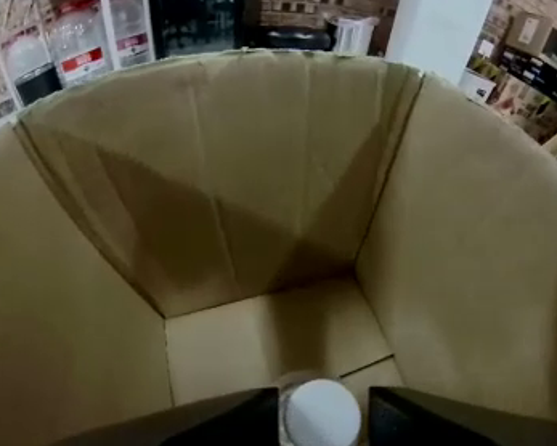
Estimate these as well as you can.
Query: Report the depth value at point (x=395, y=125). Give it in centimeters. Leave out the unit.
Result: 18.7
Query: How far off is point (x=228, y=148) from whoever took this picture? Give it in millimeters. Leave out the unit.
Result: 179
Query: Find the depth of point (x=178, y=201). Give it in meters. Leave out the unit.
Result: 0.196
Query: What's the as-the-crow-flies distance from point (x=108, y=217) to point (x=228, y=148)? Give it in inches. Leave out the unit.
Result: 4.4
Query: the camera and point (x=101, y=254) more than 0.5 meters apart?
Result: nope
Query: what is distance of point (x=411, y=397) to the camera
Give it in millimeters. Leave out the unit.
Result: 54
